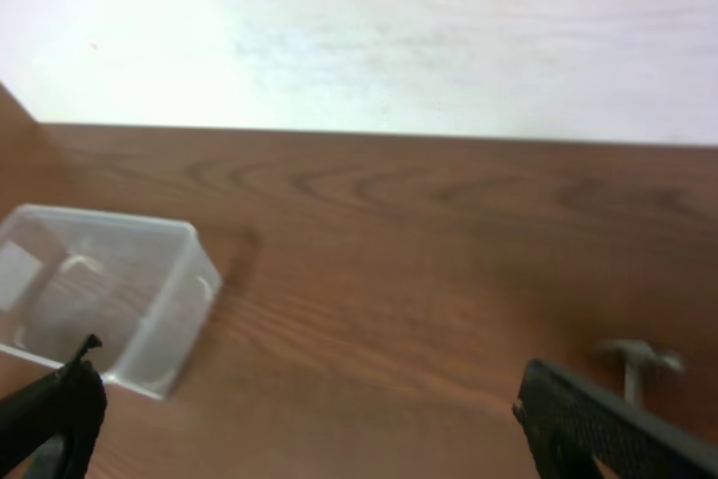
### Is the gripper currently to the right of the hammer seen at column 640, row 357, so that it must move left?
No

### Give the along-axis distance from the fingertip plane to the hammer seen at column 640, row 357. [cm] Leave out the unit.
21.9

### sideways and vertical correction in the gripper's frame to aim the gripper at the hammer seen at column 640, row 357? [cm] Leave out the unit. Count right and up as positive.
(28.0, -17.4)

